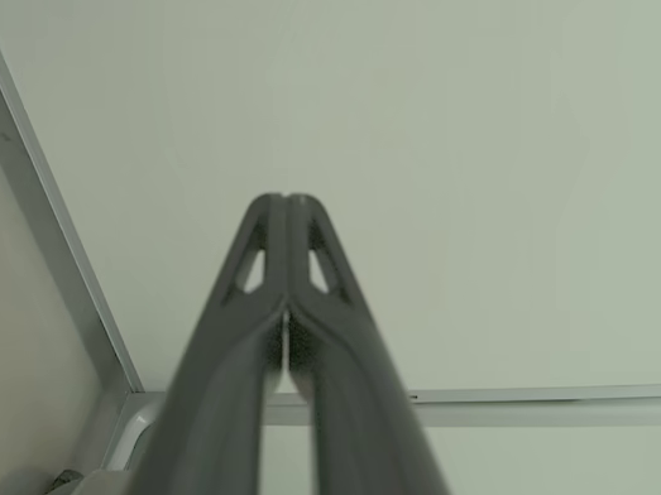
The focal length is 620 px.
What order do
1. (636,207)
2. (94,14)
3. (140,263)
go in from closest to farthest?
(94,14)
(636,207)
(140,263)

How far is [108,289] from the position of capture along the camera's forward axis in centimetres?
83.2

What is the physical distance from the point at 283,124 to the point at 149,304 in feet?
1.125

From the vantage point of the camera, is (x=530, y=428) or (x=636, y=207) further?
(x=530, y=428)

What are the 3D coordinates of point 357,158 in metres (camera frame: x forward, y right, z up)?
(0.683, 0.030, 0.099)

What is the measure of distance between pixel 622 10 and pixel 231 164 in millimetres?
419

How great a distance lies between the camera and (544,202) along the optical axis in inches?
27.46

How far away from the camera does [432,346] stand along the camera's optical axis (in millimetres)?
850

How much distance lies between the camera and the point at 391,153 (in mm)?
676

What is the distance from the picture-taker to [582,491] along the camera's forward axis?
1.001 meters

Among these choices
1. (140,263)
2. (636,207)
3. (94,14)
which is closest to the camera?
(94,14)

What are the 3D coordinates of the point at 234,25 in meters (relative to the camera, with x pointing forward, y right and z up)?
(0.600, -0.096, 0.225)

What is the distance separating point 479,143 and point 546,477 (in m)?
0.584

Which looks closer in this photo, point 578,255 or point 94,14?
point 94,14

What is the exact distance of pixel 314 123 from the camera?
2.169ft

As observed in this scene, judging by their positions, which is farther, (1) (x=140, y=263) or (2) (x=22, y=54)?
(1) (x=140, y=263)

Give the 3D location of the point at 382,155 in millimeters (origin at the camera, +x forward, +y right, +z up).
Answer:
(679, 57, 101)

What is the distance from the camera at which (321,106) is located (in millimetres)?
649

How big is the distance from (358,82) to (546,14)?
18.6 centimetres

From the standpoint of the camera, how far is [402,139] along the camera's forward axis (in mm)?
665

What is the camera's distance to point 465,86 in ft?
2.042

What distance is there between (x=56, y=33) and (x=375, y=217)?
412mm

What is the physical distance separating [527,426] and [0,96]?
846 millimetres
